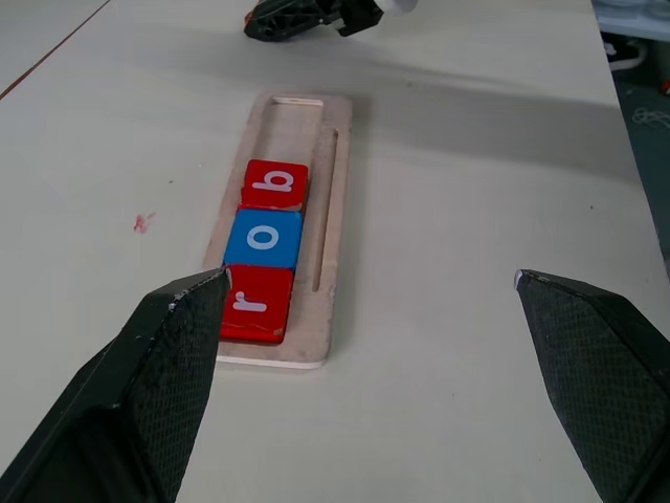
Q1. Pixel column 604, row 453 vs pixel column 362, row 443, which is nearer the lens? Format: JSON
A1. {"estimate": "pixel column 604, row 453"}

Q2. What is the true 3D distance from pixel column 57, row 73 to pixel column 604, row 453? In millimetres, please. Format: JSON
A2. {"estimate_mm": 322}

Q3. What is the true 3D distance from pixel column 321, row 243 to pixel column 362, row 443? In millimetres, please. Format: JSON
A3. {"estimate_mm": 86}

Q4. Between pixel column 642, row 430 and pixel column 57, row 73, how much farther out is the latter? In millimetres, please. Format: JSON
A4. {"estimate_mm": 194}

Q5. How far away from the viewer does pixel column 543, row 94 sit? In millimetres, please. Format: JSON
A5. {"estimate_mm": 265}

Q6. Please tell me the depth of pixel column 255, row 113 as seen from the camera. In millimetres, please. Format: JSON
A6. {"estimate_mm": 233}

